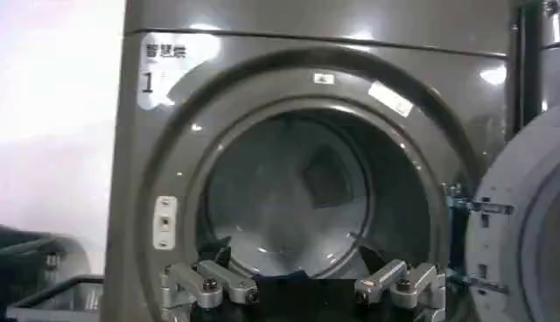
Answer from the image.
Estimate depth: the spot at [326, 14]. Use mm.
It's about 183 millimeters away.
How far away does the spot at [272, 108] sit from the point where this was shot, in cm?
Close to 17.6 centimeters.
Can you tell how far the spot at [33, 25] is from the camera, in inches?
Maybe 14.9 inches.
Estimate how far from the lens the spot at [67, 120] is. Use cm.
Estimated at 37.5 centimeters.
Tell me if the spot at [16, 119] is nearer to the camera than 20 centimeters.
No
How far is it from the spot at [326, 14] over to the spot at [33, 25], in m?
Approximately 0.413 meters.
